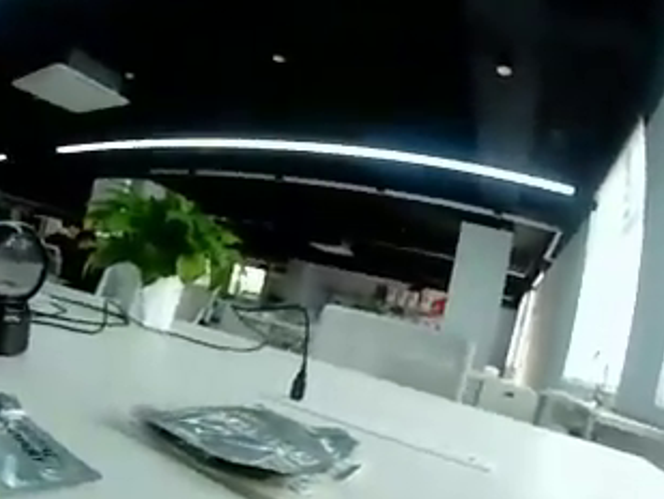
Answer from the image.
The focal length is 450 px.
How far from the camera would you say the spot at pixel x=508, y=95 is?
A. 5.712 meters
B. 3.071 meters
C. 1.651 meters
B
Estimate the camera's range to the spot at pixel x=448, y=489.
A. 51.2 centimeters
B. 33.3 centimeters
B
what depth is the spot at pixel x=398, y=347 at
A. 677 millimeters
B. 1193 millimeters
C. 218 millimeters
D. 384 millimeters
B
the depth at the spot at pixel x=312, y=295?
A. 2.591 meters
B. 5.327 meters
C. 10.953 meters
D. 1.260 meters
B
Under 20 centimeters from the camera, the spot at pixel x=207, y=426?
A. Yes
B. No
B
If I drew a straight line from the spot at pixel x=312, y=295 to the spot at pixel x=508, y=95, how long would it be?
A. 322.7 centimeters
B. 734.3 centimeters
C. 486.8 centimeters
A
